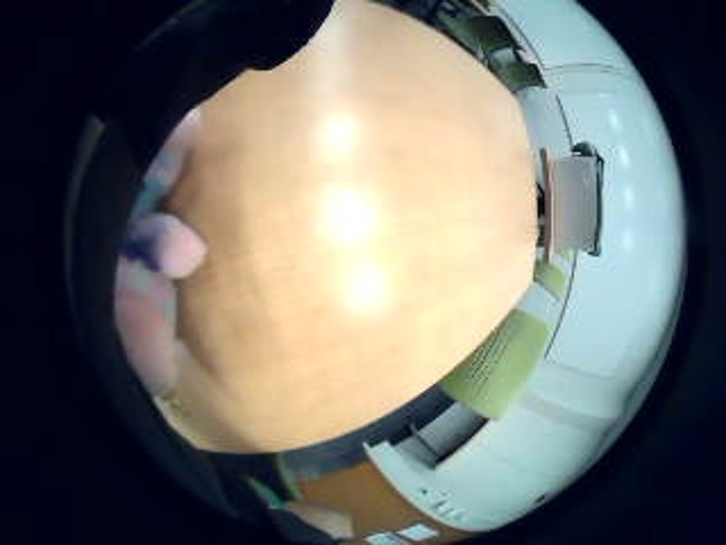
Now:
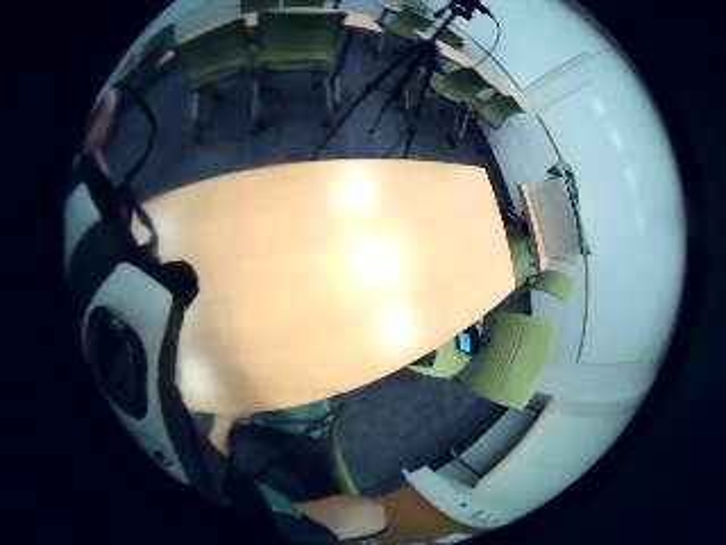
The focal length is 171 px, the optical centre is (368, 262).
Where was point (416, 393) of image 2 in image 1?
hidden
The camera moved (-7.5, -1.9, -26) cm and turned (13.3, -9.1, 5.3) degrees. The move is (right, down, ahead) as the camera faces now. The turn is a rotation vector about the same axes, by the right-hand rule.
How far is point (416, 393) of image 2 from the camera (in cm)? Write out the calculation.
In image 1: hidden, so can't triangulate
Depth by eye ≈ 127.0 cm
